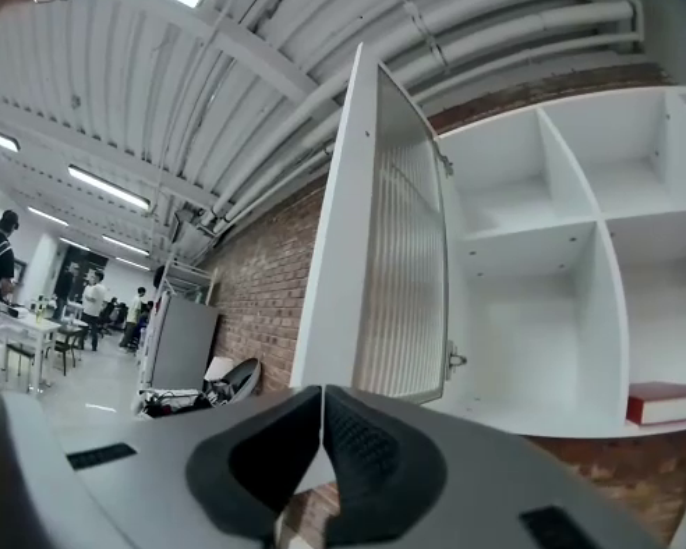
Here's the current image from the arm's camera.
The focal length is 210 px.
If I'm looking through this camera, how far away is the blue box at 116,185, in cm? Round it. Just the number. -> No blue box in this image
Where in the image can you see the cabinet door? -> 395,261
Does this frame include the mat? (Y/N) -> N
